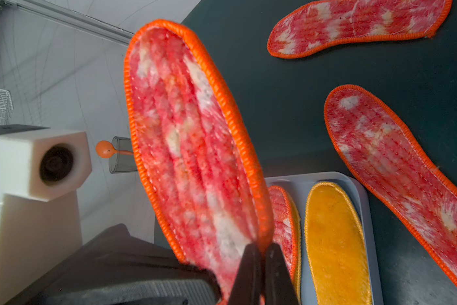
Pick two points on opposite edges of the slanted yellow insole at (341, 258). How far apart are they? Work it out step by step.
Real size ≈ 6.9 cm
Opposite edges: (309, 263), (366, 255)
Size in the image = sqrt((366 - 309)^2 + (263 - 255)^2) = 58 px
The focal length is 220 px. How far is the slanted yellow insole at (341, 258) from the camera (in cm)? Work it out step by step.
Distance = focal length * real size / size in the image = 220 * 6.9 / 58 = 26.2 cm
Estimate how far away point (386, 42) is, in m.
0.25
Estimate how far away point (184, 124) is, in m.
0.11
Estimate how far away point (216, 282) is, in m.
0.10
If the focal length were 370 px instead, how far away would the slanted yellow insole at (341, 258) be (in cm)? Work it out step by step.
Distance = focal length * real size / size in the image = 370 * 6.9 / 58 = 44.0 cm
